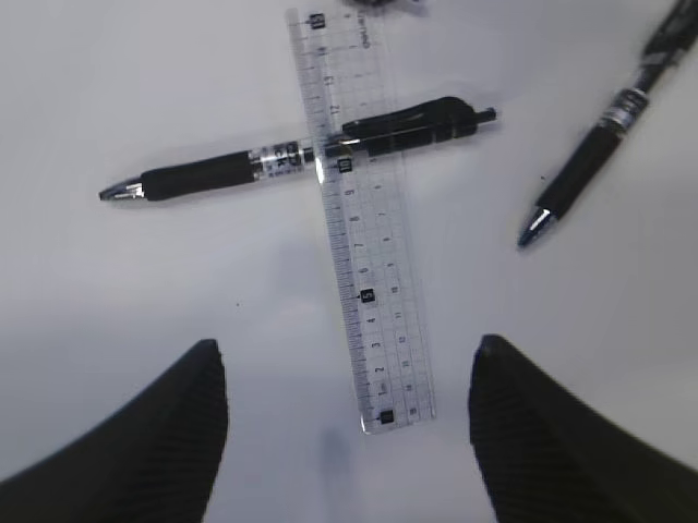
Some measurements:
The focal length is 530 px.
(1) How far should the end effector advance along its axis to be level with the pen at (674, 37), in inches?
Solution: Roughly 5 in.
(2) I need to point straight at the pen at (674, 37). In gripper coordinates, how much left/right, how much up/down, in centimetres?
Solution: Shift 13 cm to the right and 6 cm up.
